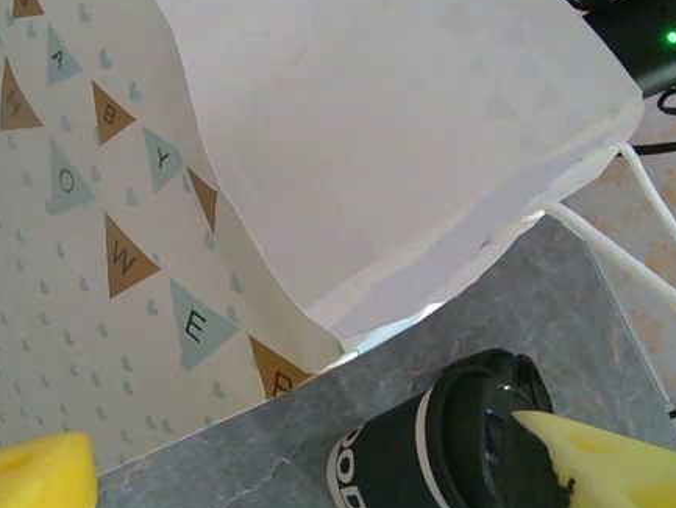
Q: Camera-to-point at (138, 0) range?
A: The distance from the camera to the point at (138, 0) is 9.7 cm.
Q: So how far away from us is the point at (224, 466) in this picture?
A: The distance from the camera to the point at (224, 466) is 36.0 cm.
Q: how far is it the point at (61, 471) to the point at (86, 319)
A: A string stretched from the point at (61, 471) to the point at (86, 319) would measure 5.7 cm.
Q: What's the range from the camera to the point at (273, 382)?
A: Along the camera's viewing axis, the point at (273, 382) is 10.2 cm out.
